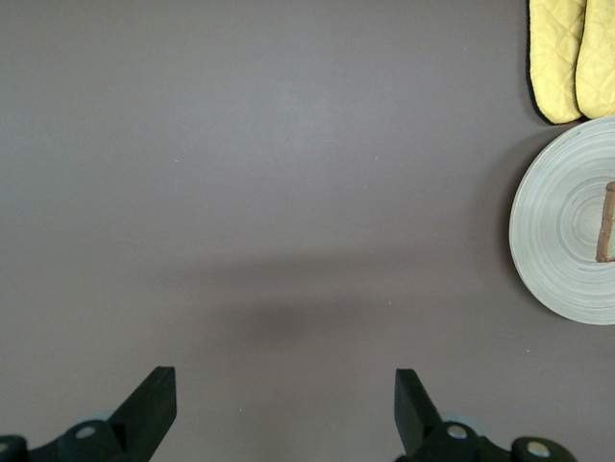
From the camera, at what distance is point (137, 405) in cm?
12.0

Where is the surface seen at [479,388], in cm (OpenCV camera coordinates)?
(26.7, 24.3, 58.7)

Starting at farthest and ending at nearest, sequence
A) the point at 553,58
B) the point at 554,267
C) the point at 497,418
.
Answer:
the point at 497,418 > the point at 554,267 > the point at 553,58

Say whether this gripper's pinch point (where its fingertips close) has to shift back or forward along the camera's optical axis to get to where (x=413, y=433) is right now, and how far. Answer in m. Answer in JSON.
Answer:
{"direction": "back", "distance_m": 0.044}

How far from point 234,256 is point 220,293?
59 mm

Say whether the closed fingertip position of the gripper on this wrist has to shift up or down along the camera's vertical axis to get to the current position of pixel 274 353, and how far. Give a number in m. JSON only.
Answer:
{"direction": "down", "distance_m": 0.117}

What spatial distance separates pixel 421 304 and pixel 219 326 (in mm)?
305

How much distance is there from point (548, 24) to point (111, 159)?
62.3cm

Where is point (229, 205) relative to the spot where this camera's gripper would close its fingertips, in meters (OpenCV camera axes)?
(-0.105, -0.104, 0.365)

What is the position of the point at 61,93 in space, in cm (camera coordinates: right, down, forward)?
(-33.7, -19.2, 50.0)

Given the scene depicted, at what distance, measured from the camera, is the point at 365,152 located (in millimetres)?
526

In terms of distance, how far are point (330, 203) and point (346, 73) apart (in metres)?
0.179

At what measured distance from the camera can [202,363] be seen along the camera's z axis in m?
0.563

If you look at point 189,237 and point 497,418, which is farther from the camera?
point 497,418

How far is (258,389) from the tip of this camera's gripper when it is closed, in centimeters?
45.0

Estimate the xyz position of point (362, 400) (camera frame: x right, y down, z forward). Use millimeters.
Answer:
(82, 259, 582)

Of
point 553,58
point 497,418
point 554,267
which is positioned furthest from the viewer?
point 497,418

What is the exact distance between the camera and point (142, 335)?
55.4 cm

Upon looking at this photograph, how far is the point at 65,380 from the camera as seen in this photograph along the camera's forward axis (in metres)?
0.560

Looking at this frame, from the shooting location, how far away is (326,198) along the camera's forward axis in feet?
1.748

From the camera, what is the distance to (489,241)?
0.553 meters

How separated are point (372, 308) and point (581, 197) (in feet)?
1.125

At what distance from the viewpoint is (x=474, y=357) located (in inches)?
22.79

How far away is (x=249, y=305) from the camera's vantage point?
55.2 centimetres

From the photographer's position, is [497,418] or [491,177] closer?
[491,177]

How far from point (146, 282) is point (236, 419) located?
25.4 centimetres

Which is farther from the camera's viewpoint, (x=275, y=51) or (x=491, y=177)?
(x=491, y=177)
